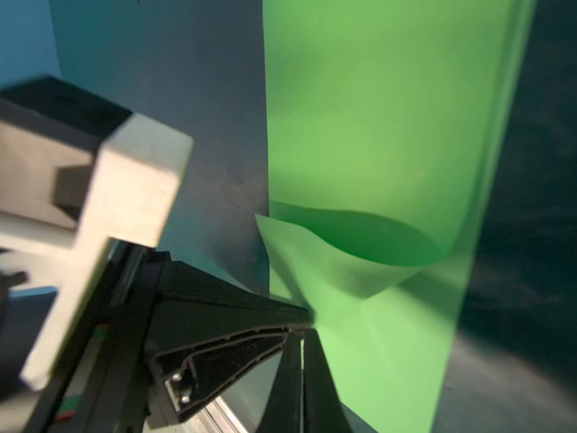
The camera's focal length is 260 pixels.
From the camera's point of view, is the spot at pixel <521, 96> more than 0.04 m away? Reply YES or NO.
YES
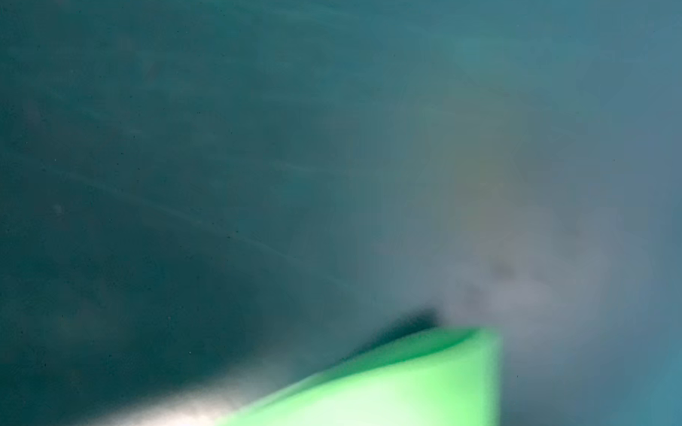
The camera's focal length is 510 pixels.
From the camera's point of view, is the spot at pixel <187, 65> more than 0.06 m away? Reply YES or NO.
YES
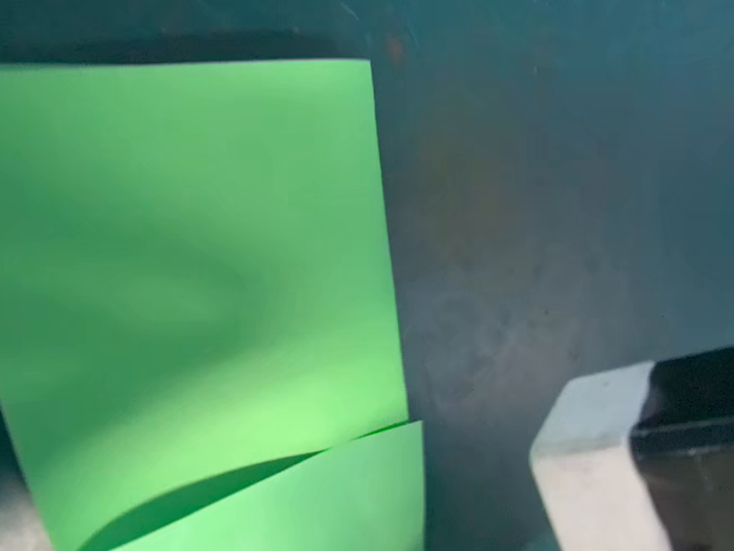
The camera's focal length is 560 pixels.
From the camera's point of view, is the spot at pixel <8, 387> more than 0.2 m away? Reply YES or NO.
NO
